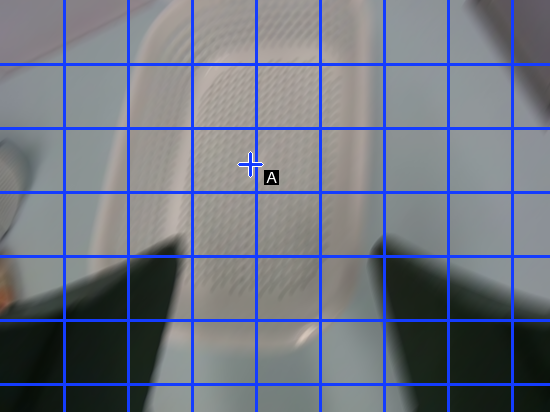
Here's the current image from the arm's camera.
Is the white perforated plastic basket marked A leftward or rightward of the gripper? left
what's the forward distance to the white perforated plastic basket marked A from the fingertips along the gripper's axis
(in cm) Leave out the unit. 19.6
